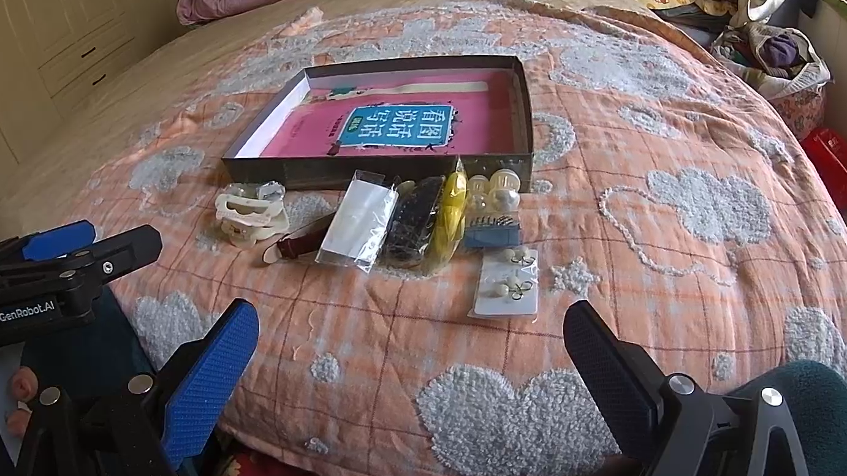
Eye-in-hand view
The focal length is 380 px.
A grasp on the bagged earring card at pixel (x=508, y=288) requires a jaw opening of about 0.041 m.
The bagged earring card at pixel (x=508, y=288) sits 0.238 m from the camera.
